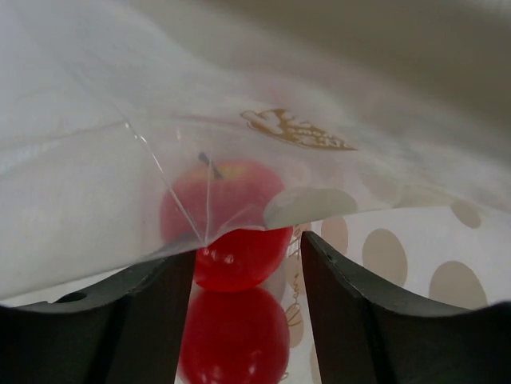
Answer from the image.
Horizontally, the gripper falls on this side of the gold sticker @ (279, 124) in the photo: left
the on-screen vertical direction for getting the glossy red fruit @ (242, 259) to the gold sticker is up
